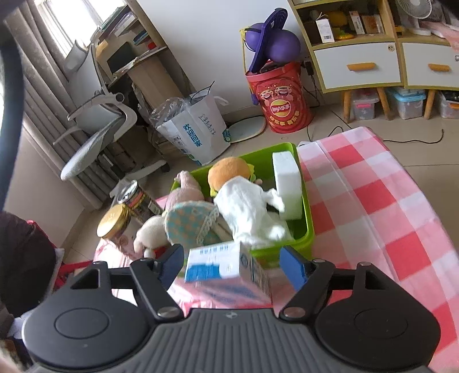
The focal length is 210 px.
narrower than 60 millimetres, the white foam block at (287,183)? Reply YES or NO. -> YES
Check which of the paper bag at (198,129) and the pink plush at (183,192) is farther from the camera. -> The farther one is the paper bag.
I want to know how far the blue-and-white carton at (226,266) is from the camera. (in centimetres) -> That's 19.8 centimetres.
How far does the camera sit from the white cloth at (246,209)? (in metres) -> Approximately 0.265 metres.
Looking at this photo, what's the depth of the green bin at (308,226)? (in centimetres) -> 22.9 centimetres or so.
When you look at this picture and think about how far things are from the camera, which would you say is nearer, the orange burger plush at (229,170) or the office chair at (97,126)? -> The orange burger plush is the nearer one.
